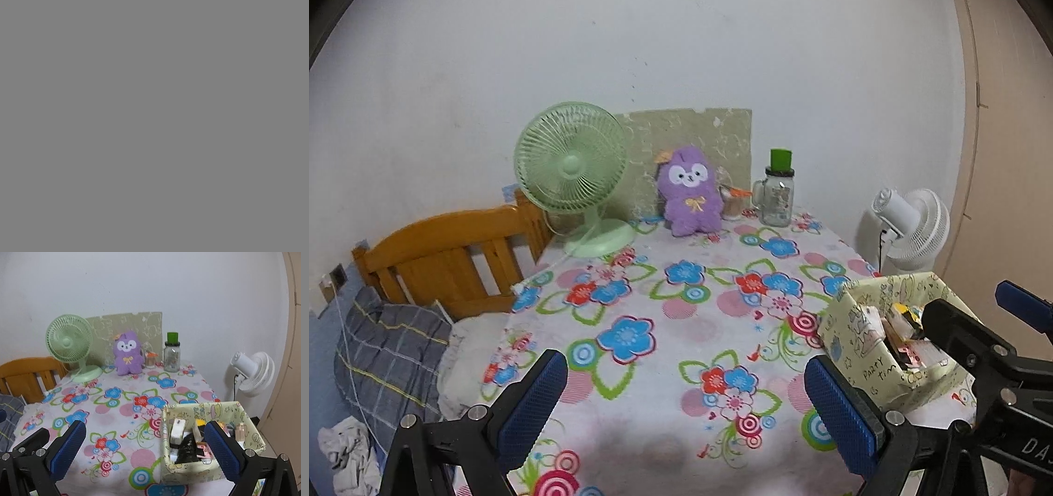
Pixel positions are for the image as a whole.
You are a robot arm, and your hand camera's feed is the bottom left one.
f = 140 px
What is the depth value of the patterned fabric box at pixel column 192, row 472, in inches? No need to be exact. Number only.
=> 7
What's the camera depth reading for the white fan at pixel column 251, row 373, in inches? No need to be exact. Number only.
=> 26
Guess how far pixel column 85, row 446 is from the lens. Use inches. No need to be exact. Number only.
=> 12
